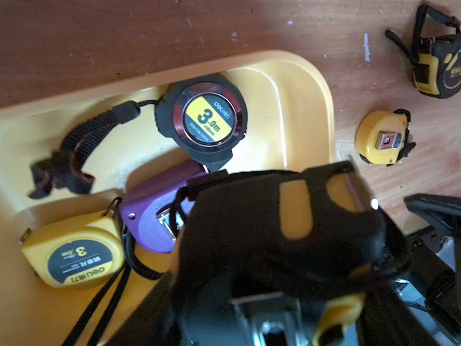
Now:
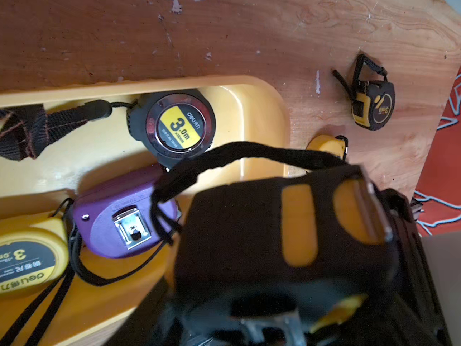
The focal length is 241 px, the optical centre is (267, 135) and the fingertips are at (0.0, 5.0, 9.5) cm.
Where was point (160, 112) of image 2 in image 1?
[184, 105]
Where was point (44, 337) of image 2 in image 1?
[109, 325]
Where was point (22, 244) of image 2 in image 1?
[81, 242]
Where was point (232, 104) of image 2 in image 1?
[266, 87]
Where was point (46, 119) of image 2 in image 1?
[84, 126]
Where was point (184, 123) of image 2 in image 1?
[212, 115]
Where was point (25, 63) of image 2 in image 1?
[59, 71]
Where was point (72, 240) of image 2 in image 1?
[124, 237]
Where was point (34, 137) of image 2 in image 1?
[78, 145]
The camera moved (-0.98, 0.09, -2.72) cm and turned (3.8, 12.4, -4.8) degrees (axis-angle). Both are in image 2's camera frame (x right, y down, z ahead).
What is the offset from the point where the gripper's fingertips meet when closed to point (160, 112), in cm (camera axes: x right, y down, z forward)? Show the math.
In image 1: (184, 105)
Lens distortion: small
Without the rotation = (184, 105) rotated by (-3.8, -12.4, 4.8) degrees = (123, 109)
Disparity in x = 123 − 160 = -37 px
Pixels from centre = 123 − 267 = -144 px
Depth = (focal length × move right − pixels from centre × move ahead) ÷ disparity = (241 × (-0.98) − (-144) × (-2.72)) ÷ (-37) = (-236.18 − 391.68) ÷ (-37) = -627.86 ÷ (-37) = 17.0 cm
Right of the camera = (x − centre x) × depth ÷ focal length = (160 − 267) × 17.0 ÷ 241 = -7.5 cm
Down from the camera = (y − centre y) × depth ÷ focal length = (112 − 135) × 17.0 ÷ 241 = -1.6 cm
Offset = (right, down, depth) − fingertips = (-7.5, -1.6, 17.0) − (0.0, 5.0, 9.5) = (-7.5, -6.6, 7.5) cm
Would the fingertips close on that exact spot? no
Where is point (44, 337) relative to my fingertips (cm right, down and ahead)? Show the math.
In image 1: (109, 325)
Lens distortion: small
Without the rotation = (109, 325) rotated by (-3.8, -12.4, 4.8) degrees = (-17, 377)
Disparity in x = -17 − 44 = -61 px
Pixels from centre = -17 − 267 = -284 px
Depth = (focal length × move right − pixels from centre × move ahead) ÷ disparity = (241 × (-0.98) − (-284) × (-2.72)) ÷ (-61) = (-236.18 − 772.48) ÷ (-61) = -1008.66 ÷ (-61) = 16.5 cm
Right of the camera ≈ -15.4 cm
Down from the camera ≈ 13.0 cm
Offset = (right, down, depth) − fingertips = (-15.4, 13.0, 16.5) − (0.0, 5.0, 9.5) = (-15.4, 8.0, 7.0) cm
Would the fingertips close on that exact spot? no
